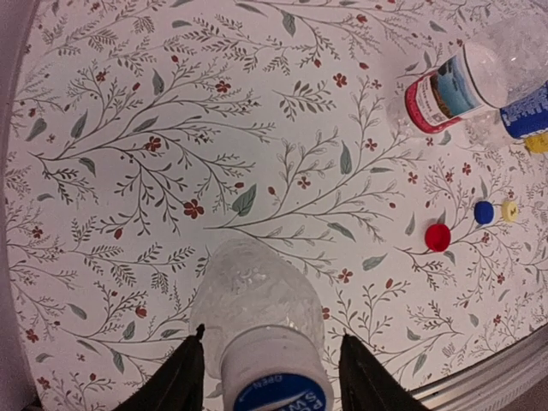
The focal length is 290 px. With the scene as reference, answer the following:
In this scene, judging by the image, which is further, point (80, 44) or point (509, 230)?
point (509, 230)

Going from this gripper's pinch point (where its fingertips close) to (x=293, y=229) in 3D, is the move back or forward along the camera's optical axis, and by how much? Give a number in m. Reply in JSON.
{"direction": "forward", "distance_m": 0.187}

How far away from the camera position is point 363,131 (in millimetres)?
298

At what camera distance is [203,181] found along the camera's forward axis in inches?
10.71

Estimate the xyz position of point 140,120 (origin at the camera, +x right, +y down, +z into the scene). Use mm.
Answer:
(-131, -82, 267)

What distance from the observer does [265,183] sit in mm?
280

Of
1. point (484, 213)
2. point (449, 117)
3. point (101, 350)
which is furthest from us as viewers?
point (484, 213)

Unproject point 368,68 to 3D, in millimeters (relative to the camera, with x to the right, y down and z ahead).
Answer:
(114, -156, 304)

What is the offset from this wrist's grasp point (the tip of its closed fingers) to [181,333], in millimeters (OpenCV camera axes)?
(-89, 78, 166)

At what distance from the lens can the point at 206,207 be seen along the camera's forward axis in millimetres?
271

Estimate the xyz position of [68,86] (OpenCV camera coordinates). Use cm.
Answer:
(-22.8, -12.9, 25.7)

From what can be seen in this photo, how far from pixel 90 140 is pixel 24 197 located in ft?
0.343

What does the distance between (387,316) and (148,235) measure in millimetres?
264

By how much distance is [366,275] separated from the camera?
0.944 ft

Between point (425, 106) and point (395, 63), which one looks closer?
point (425, 106)

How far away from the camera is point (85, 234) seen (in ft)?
0.829

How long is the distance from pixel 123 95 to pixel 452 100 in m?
0.315

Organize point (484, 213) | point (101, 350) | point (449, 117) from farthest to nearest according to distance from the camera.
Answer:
point (484, 213)
point (101, 350)
point (449, 117)

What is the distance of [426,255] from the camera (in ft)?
0.983

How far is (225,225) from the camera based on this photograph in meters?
0.272

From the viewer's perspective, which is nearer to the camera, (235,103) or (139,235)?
(139,235)

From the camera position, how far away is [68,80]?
10.13 inches

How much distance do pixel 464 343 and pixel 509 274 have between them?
0.402ft

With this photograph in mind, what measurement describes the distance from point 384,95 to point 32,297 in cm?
46.1

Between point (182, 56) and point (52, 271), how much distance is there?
0.881 ft

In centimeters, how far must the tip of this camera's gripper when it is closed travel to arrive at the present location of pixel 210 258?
18.4

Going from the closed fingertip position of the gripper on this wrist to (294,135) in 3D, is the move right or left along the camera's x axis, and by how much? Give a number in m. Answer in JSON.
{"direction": "right", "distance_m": 0.023}
